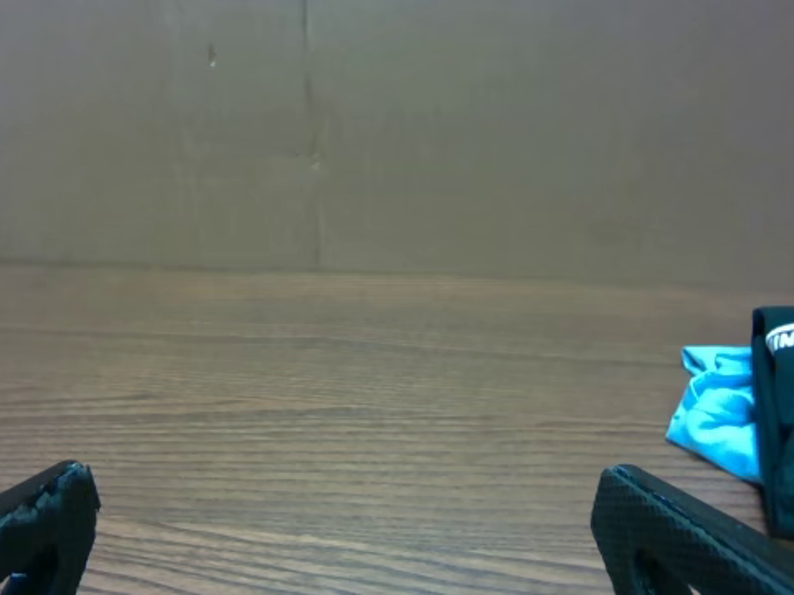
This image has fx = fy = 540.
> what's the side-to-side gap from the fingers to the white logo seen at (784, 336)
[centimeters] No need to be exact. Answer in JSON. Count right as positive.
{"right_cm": 29}
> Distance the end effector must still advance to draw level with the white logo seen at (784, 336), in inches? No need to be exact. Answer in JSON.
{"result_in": 9}
